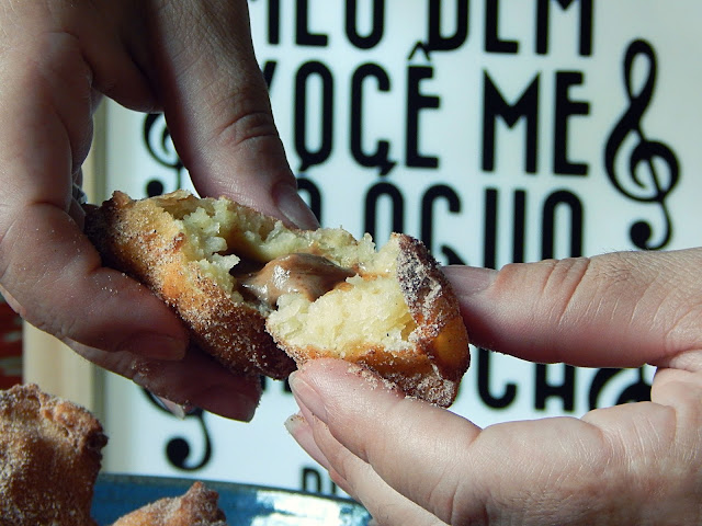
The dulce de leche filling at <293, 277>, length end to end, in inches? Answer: Looks like 0.9 in.
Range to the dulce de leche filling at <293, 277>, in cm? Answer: About 27.1 cm from the camera.
